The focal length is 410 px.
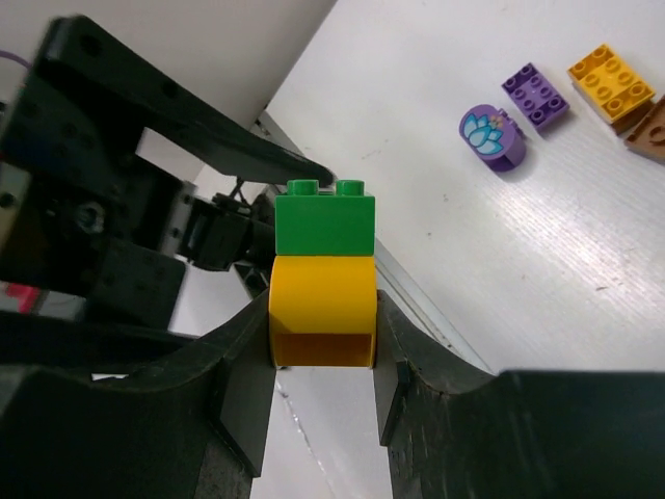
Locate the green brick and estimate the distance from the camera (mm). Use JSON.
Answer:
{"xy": [324, 224], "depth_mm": 132}

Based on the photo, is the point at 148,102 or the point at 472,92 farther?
the point at 472,92

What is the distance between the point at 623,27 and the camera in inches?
13.48

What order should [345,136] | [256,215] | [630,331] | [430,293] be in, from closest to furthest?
[630,331], [430,293], [345,136], [256,215]

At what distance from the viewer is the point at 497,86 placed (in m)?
0.408

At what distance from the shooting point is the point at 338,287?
124 millimetres

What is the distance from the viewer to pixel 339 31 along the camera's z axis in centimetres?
60.4

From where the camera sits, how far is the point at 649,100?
0.997 ft

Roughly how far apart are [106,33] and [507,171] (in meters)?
0.331

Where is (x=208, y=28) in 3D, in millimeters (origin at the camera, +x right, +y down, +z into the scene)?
(-204, -334, 619)

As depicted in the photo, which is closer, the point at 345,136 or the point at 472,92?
the point at 472,92

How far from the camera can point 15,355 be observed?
0.142 meters

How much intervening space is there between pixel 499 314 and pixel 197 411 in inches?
13.05

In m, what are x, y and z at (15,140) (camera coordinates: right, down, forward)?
(-0.122, -0.039, 0.150)

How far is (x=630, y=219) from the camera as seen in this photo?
1.005 feet

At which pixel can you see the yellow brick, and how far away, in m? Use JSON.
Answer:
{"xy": [322, 312], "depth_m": 0.121}

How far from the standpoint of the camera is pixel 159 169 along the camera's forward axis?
217mm

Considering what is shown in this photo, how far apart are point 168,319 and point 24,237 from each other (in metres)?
0.075

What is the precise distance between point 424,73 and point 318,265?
41.7 centimetres
